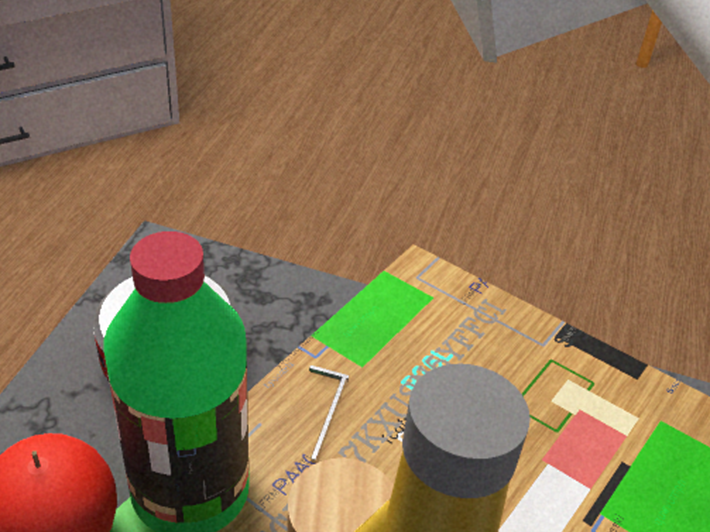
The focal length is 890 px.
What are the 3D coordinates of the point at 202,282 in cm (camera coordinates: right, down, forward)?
(-6.3, 0.7, 36.7)

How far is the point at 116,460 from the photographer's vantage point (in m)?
0.479

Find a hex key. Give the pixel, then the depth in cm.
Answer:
(332, 408), 51.2 cm

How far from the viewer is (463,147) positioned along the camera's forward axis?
6.202 ft

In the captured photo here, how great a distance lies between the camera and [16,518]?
1.281ft

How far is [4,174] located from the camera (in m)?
1.729

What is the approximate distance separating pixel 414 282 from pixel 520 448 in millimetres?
376

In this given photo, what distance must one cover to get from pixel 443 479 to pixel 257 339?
13.25 inches

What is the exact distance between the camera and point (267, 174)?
5.844 ft

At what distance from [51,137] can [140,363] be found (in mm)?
1507

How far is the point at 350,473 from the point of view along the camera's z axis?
0.415 m

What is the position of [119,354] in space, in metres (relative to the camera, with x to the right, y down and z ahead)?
(-0.101, 0.038, 0.375)

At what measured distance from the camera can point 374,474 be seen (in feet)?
1.365

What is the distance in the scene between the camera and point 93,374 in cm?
52.2

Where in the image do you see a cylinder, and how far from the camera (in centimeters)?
[329, 515], 39.8 centimeters

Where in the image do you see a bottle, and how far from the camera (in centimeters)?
[179, 391], 37.1 centimeters
